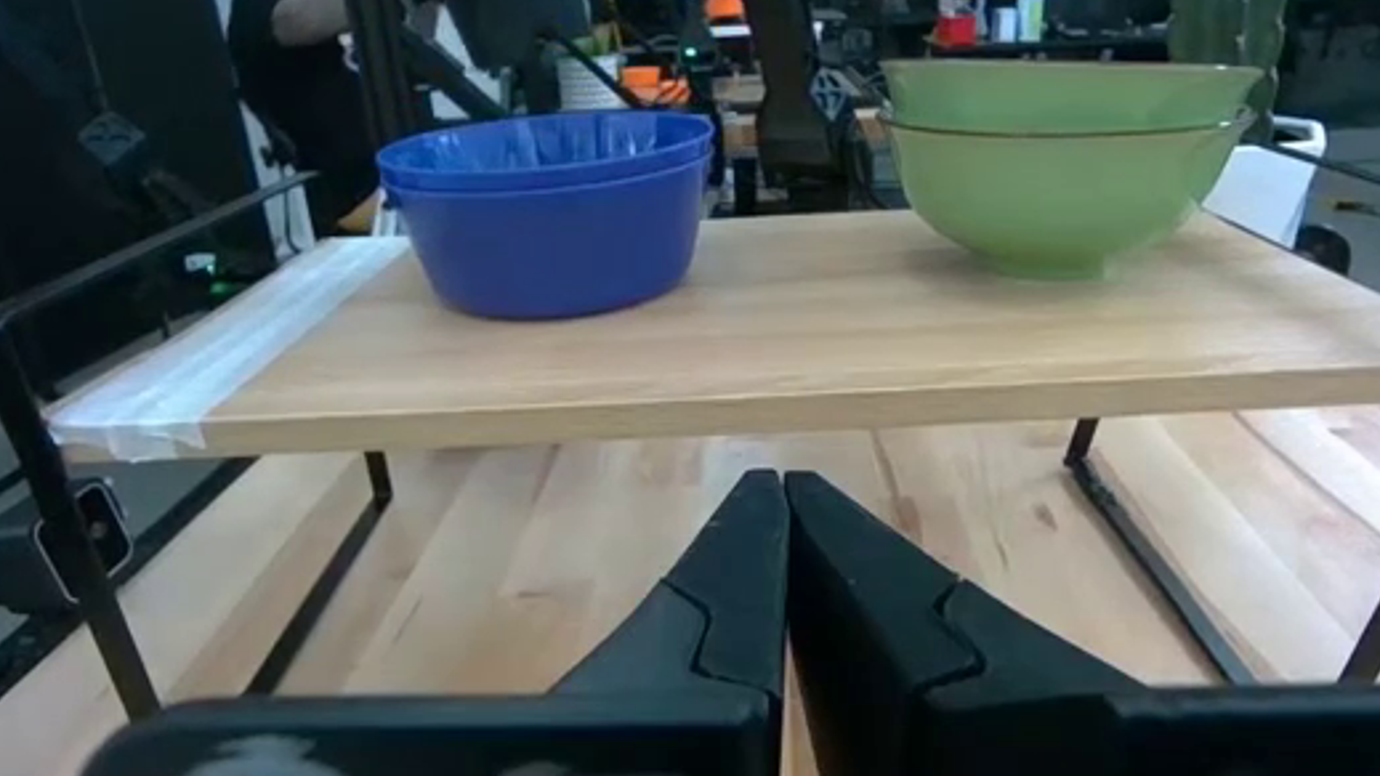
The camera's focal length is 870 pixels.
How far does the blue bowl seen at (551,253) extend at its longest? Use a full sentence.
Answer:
Lengthwise, the blue bowl seen at (551,253) comes in at around 9.1 cm.
